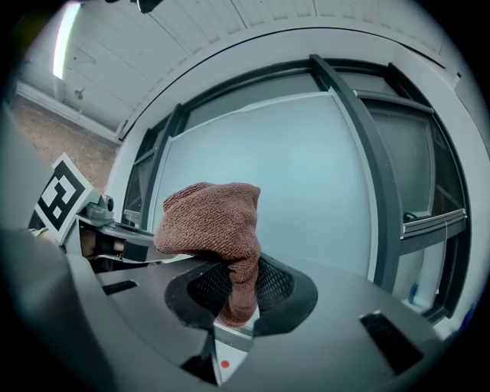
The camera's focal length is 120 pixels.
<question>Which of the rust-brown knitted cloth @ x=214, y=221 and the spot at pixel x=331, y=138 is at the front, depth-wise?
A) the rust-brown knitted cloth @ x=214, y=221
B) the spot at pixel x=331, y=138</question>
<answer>A</answer>
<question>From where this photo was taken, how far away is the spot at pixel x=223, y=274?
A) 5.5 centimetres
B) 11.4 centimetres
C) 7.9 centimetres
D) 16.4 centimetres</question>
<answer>C</answer>
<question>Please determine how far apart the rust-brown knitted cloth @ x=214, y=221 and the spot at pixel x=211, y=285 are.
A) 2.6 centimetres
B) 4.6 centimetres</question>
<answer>B</answer>
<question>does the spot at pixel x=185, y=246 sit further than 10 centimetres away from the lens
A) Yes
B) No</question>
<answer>B</answer>
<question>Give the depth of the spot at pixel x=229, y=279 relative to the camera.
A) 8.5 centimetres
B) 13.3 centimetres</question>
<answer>A</answer>
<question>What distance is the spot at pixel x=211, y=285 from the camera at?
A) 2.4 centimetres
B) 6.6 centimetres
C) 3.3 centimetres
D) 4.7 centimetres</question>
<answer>B</answer>
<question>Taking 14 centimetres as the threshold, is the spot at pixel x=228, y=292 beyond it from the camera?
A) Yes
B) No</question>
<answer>B</answer>
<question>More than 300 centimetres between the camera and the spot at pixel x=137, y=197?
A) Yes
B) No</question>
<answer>B</answer>
